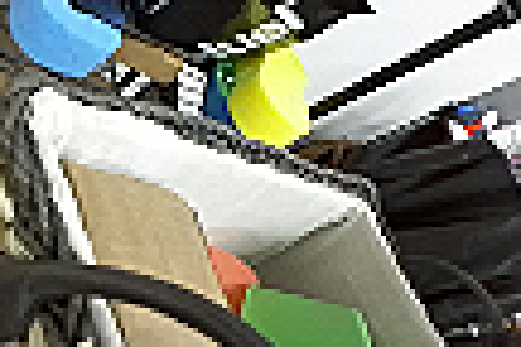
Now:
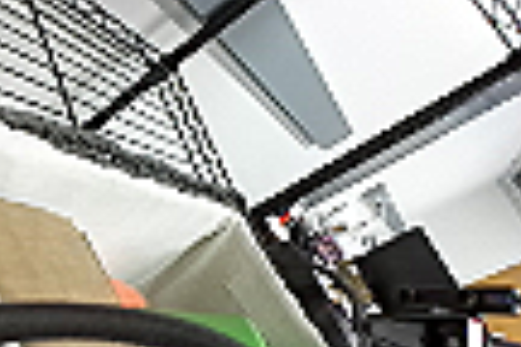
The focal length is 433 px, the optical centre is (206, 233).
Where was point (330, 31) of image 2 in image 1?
out of view
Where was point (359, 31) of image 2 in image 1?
out of view
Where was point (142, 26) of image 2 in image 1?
out of view
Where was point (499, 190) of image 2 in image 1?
out of view
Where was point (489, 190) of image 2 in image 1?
out of view
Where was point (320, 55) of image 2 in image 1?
out of view
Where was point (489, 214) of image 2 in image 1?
out of view
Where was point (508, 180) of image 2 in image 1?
out of view
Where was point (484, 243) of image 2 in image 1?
out of view
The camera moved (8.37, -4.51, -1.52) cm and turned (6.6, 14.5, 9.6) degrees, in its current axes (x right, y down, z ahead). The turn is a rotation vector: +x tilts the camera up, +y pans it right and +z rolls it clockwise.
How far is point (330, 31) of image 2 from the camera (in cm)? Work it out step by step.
Same point in image 1: out of view, so can't triangulate
Depth ≈ 93.0 cm
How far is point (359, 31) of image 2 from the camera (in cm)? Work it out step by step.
Same point in image 1: out of view, so can't triangulate
Depth ≈ 96.8 cm
